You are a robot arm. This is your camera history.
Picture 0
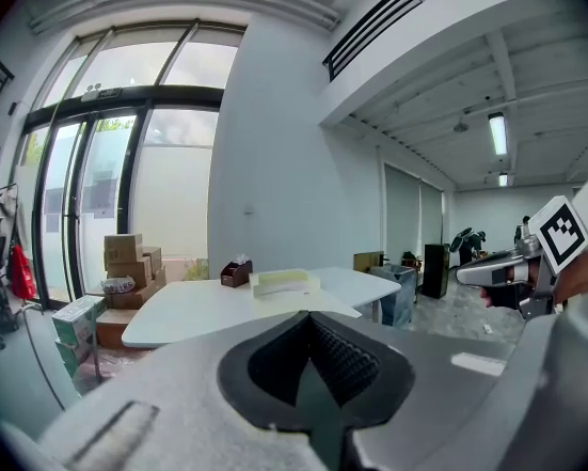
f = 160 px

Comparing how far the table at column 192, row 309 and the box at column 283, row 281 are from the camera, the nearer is the table.
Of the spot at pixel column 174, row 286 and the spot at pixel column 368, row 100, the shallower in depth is the spot at pixel column 174, row 286.
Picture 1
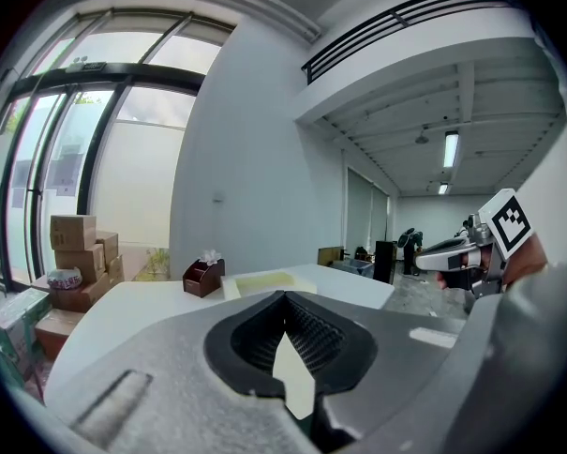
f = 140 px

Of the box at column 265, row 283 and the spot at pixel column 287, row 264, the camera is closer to the box at column 265, row 283.
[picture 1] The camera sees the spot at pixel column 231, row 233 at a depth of 1.2 m.
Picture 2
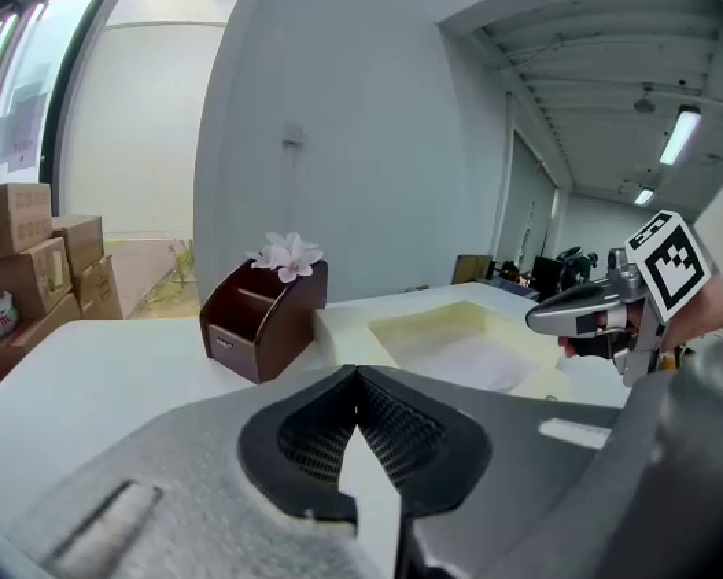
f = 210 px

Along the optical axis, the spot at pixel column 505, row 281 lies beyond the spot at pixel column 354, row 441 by 1.6 m.
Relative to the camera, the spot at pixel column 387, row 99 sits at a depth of 0.8 m.
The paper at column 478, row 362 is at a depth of 0.3 m.
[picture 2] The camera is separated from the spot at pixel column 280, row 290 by 0.3 m.
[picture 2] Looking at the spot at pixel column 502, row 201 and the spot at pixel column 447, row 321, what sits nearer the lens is the spot at pixel column 447, row 321.
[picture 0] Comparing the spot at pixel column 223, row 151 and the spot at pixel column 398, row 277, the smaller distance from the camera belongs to the spot at pixel column 223, row 151.
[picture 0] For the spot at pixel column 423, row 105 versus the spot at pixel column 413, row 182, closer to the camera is the spot at pixel column 423, row 105.
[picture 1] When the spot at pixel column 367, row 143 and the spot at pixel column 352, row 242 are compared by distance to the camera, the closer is the spot at pixel column 367, row 143.
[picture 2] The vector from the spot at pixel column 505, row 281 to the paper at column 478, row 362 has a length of 2.0 m.
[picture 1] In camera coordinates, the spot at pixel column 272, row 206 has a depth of 1.4 m.
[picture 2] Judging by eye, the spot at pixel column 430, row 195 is 1.2 m from the camera.
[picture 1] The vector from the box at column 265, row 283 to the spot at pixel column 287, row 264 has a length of 1.0 m.
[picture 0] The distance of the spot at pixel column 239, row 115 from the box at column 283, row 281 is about 1.6 m.
